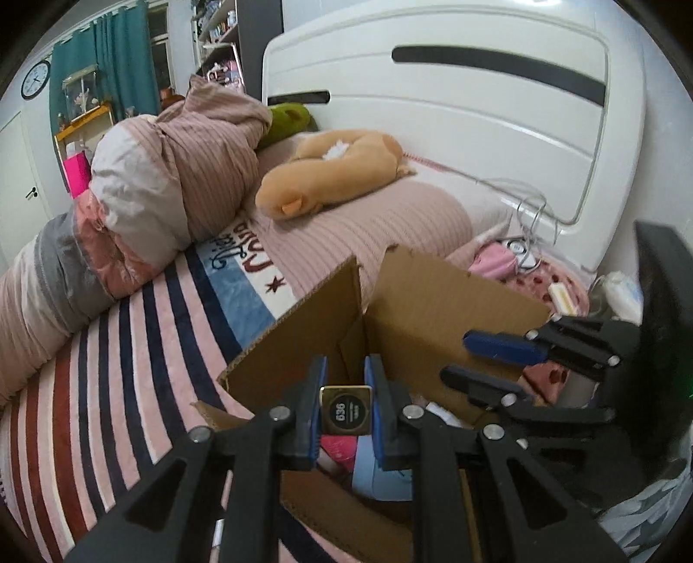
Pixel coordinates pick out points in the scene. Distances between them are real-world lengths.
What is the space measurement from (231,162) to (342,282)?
45.7 centimetres

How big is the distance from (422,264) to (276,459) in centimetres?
18.3

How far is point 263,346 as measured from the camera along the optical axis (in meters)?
0.157

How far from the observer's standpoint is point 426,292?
8.25 inches

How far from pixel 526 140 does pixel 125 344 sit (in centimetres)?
87.9

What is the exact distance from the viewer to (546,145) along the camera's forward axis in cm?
34.3

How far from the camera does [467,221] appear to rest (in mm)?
388

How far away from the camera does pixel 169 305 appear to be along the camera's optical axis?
43.9 cm

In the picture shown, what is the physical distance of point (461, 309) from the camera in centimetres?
19.4

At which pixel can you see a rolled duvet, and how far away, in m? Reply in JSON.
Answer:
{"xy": [143, 195], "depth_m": 0.364}

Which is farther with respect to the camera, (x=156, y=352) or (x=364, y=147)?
(x=364, y=147)

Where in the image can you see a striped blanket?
(113,368)

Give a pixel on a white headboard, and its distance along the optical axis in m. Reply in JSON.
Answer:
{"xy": [477, 108], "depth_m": 0.418}

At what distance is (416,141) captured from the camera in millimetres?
589

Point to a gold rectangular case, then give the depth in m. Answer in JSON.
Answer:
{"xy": [345, 410], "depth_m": 0.091}

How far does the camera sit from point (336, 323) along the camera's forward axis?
0.212 meters

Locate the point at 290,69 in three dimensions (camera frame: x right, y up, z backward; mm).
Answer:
(-233, 950, -812)

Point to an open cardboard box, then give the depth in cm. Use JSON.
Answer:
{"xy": [412, 299], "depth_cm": 21.7}

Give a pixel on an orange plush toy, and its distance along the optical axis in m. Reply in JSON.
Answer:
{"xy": [329, 169], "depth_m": 0.439}

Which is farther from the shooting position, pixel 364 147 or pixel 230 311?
pixel 364 147

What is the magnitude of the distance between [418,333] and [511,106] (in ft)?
1.688

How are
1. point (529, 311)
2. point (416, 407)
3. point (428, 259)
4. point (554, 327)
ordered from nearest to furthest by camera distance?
point (416, 407) < point (554, 327) < point (529, 311) < point (428, 259)

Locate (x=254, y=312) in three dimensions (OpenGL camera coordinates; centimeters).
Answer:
(-14.6, -3.1, -41.0)
